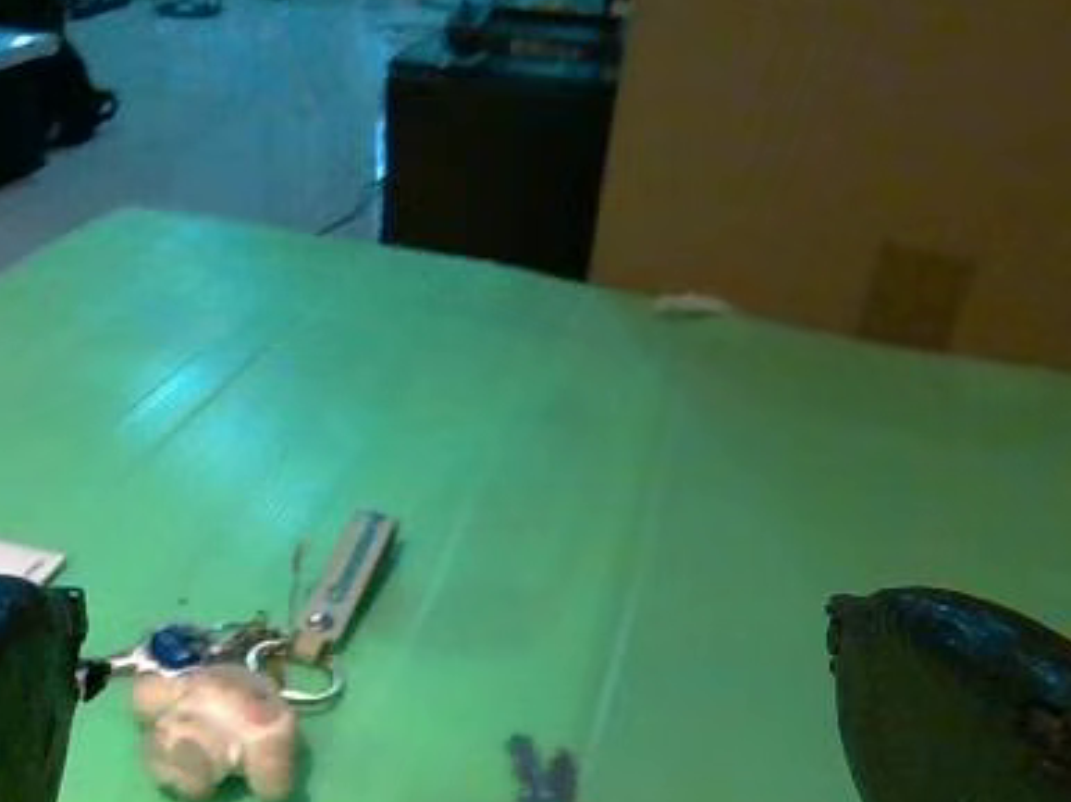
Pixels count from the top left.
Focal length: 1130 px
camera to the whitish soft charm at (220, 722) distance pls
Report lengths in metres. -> Around 0.285 metres.
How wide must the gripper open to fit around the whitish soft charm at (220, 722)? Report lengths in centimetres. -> I'd say 3.8 centimetres.
